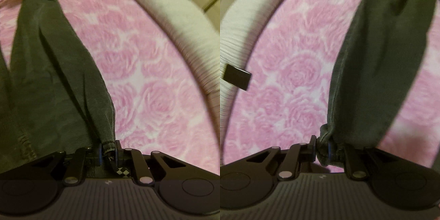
**Which one is farther, camera-wise: the spot at pixel x=233, y=146 or the spot at pixel x=416, y=140? Answer in JSON.**
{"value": "spot at pixel x=233, y=146"}

**Let me check the distance from the spot at pixel x=225, y=157 to the spot at pixel x=233, y=146. Answer in cm. Answer in JSON.**
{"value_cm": 9.4}

**Quick one: depth of the spot at pixel x=265, y=142? Answer in cm. Answer in JSON.**
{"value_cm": 34.8}

**Say the depth of the spot at pixel x=225, y=157. Answer in cm. Answer in JSON.**
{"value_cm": 39.4}

**The spot at pixel x=420, y=126 further away than the spot at pixel x=224, y=104? Answer in JSON.**
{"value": false}

